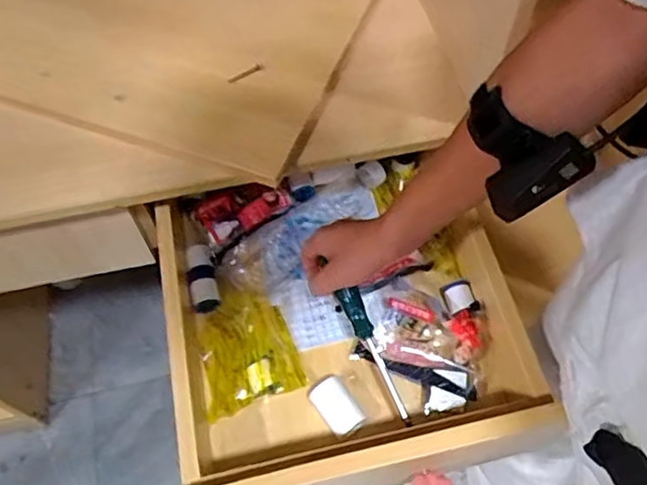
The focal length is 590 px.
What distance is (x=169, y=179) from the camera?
604 millimetres

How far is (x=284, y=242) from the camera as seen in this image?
705 mm

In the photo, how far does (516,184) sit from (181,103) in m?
0.38

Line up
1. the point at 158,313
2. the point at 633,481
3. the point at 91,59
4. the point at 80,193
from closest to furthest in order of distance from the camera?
1. the point at 633,481
2. the point at 80,193
3. the point at 91,59
4. the point at 158,313

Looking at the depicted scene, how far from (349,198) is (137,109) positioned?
0.26m

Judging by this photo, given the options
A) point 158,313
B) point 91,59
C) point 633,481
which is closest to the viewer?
point 633,481

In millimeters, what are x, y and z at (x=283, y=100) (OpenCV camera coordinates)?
(-42, -150, 629)

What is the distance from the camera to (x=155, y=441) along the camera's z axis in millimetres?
1191

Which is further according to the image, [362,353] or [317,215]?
[317,215]

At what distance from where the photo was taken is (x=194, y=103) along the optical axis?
0.63m

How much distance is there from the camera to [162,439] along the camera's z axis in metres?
1.19

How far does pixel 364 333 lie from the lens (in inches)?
23.24

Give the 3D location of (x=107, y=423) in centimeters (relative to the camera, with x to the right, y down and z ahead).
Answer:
(-42.9, 35.9, 119.5)

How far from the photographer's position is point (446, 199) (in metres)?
0.48

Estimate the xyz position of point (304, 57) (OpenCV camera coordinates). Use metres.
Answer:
(-0.021, -0.205, 0.661)

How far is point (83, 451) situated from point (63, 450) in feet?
0.13

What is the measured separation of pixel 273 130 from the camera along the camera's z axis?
24.12 inches

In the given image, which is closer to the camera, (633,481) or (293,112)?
(633,481)

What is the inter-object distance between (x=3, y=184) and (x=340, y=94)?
35.5 cm

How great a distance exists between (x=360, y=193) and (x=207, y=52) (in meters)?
0.24

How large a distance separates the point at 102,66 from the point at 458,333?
47.4 centimetres

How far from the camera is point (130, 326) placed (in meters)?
1.28
